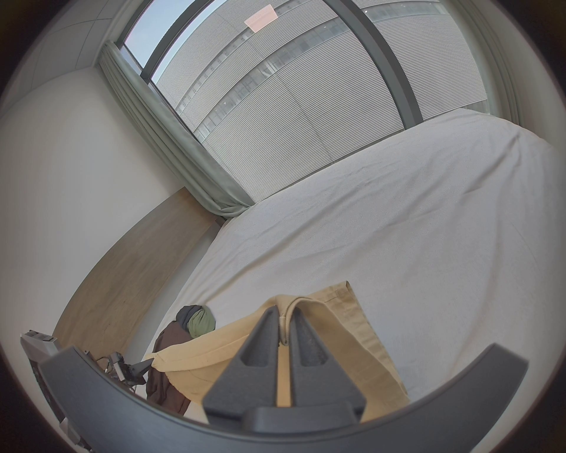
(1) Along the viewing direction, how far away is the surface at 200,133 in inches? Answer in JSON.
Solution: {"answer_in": 39.6}
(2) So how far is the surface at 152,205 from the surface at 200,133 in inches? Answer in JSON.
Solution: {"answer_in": 25.9}
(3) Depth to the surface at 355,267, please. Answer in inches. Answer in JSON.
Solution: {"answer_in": 11.5}
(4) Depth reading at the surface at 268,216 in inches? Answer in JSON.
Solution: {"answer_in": 32.2}
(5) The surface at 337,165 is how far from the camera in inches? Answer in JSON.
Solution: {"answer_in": 31.6}
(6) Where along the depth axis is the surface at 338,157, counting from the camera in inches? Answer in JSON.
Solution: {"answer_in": 37.7}
